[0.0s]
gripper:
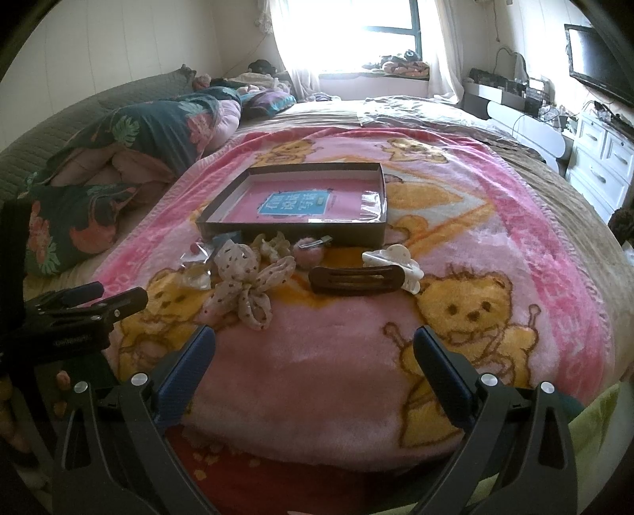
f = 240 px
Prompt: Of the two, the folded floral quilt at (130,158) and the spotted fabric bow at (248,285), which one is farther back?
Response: folded floral quilt

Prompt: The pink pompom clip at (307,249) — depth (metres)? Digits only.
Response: 0.296

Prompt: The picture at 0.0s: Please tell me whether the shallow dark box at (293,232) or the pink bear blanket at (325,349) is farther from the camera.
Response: shallow dark box

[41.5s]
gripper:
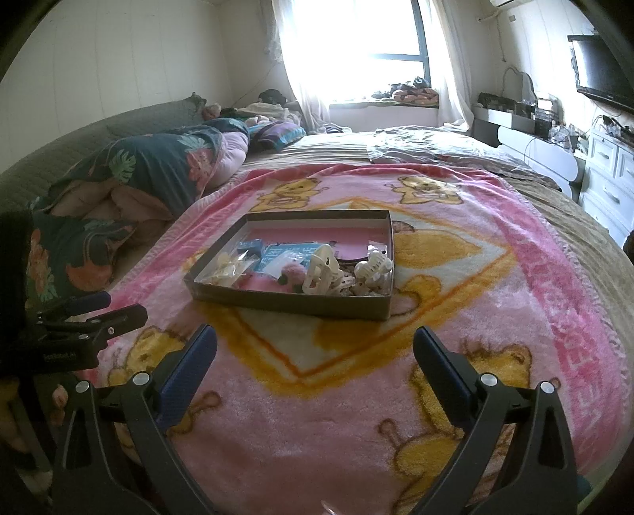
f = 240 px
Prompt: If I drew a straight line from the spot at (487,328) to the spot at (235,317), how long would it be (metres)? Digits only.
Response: 0.325

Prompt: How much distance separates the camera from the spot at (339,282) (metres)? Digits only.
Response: 0.281

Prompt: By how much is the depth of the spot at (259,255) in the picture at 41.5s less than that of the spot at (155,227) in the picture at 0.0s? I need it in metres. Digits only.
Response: 0.062

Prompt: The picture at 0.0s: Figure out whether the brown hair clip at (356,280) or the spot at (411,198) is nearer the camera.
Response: brown hair clip at (356,280)

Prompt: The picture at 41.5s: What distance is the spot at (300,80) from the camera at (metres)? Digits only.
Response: 2.183

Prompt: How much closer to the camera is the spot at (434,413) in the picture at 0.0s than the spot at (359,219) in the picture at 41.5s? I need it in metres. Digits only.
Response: 0.273

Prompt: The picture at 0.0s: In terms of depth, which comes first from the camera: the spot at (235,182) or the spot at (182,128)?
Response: spot at (235,182)

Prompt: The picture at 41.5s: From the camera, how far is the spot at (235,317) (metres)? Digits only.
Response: 0.312

